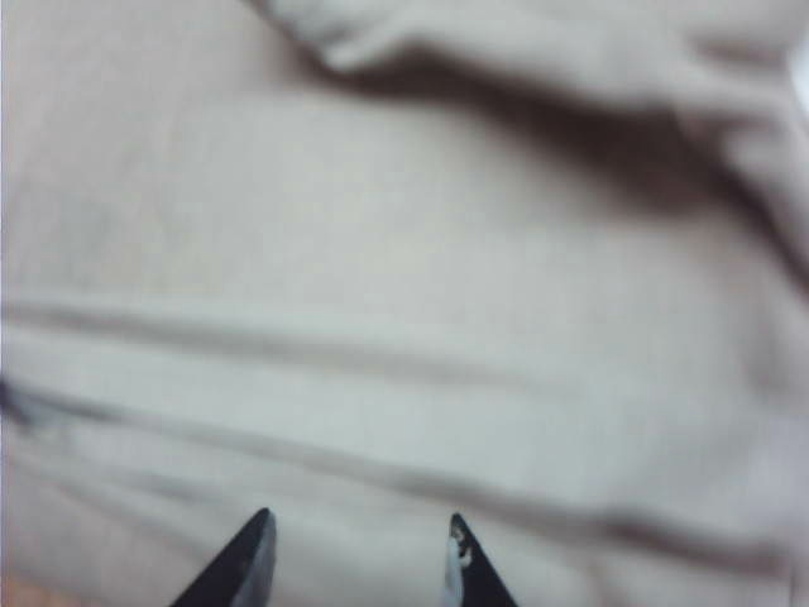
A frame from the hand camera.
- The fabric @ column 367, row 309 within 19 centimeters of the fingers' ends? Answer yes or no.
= Yes.
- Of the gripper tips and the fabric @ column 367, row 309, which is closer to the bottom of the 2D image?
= The gripper tips.
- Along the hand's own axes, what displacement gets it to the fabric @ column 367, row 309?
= Left: 0.8 centimeters, down: 2.2 centimeters, forward: 10.2 centimeters.
